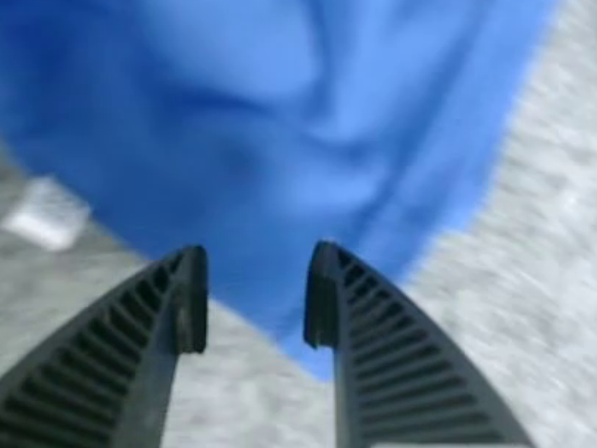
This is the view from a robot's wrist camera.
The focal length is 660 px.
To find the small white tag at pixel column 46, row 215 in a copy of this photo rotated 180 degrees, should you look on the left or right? right
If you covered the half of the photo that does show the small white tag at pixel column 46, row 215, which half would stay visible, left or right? right
